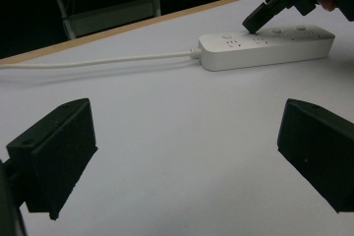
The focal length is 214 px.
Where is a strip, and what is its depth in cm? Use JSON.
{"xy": [266, 46], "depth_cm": 31.2}
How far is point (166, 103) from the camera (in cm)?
27.5
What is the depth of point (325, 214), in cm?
15.9
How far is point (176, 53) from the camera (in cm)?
33.9
